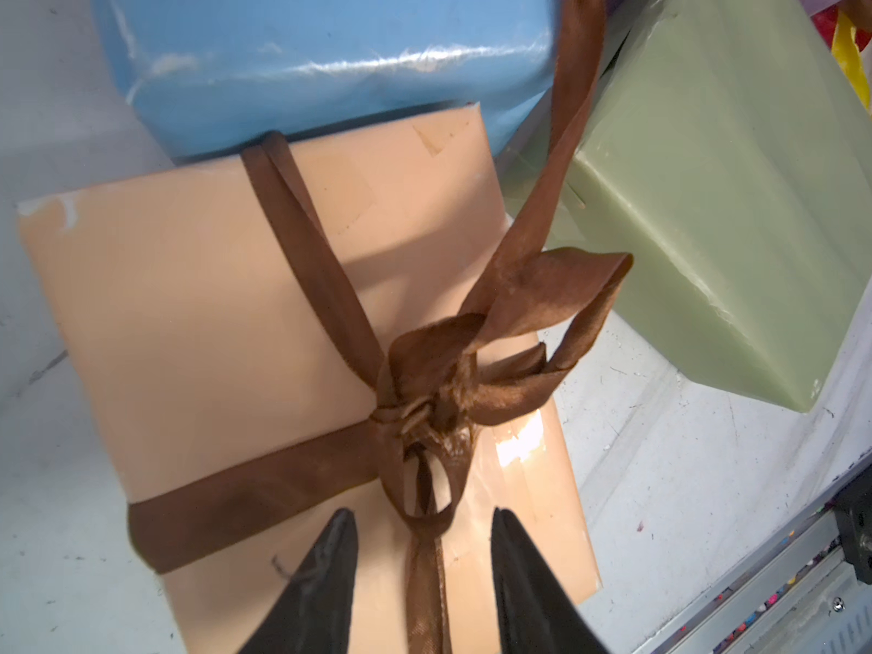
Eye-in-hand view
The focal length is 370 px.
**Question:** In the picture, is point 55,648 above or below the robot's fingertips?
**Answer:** Below

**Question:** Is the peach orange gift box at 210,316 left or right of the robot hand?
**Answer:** Left

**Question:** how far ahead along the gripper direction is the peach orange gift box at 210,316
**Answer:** 2.6 centimeters

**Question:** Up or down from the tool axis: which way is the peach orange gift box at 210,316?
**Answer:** Up

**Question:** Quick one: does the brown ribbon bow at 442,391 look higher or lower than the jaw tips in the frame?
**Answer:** Higher

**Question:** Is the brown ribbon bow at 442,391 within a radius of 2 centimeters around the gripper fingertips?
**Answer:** No

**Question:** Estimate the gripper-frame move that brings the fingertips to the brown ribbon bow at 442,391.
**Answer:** Right by 0.3 centimeters, up by 3.2 centimeters, forward by 1.2 centimeters

